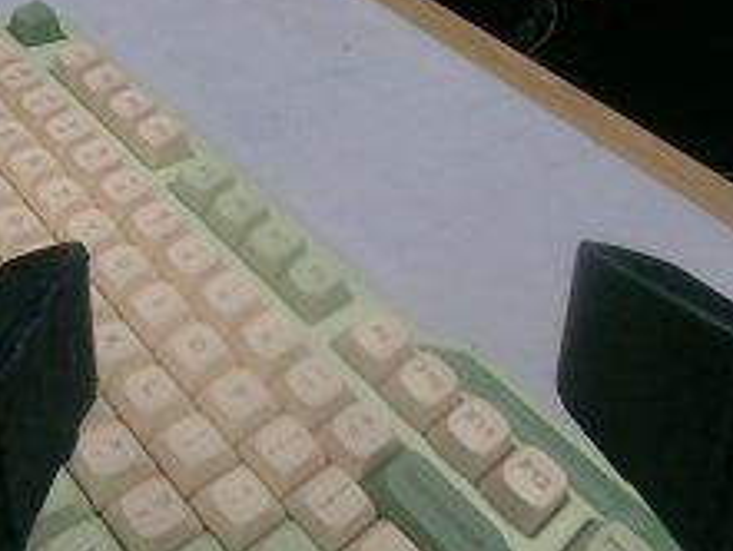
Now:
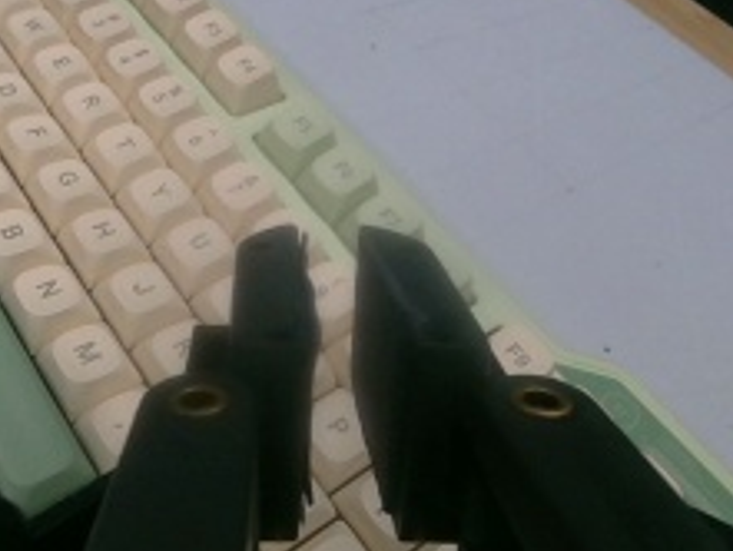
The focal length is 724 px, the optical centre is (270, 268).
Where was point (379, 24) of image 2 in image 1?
[281, 101]
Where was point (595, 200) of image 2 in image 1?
[465, 231]
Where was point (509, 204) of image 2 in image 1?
[392, 236]
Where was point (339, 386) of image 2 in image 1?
[241, 366]
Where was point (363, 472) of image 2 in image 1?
[258, 425]
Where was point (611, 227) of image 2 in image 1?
[479, 251]
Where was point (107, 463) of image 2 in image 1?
hidden
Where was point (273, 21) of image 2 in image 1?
[189, 101]
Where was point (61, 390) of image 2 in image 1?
hidden
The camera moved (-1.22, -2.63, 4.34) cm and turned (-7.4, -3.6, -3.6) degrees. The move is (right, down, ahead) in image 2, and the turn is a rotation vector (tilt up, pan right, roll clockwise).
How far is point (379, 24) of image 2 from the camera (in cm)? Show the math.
Same point in image 1: (281, 101)
Lens distortion: small
Corrected for the turn = (281, 101) rotated by (7.4, 3.6, 3.6) degrees = (342, 1)
Parallax in x = 342 − 379 = -37 px
Pixels from centre = 342 − 270 = 72 px
Depth = (focal length × move right − pixels from centre × move ahead) / parallax = (724 × (-1.22) − 72 × 4.34) / (-37) = (-883.28 − 312.48) / (-37) = -1195.76 / (-37) = 32.3 cm
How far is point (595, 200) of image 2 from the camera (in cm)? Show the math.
Same point in image 1: (465, 231)
Lens distortion: small
Corrected for the turn = (465, 231) rotated by (7.4, 3.6, 3.6) degrees = (523, 149)
Parallax in x = 523 − 595 = -72 px
Pixels from centre = 523 − 270 = 253 px
Depth = (focal length × move right − pixels from centre × move ahead) / parallax = (724 × (-1.22) − 253 × 4.34) / (-72) = (-883.28 − 1098.02) / (-72) = -1981.3 / (-72) = 27.5 cm
